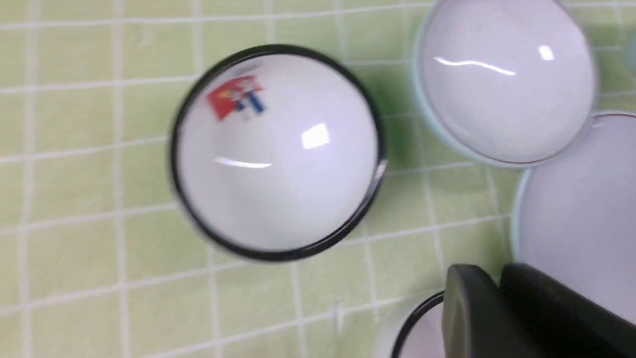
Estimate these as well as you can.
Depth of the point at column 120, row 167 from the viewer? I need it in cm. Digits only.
26.0
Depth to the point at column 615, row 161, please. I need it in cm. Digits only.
31.7
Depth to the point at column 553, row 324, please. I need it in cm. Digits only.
9.1
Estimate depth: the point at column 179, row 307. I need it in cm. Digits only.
25.2
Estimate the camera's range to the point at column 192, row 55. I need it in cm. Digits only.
28.3
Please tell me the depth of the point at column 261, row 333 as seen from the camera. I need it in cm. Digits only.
25.9
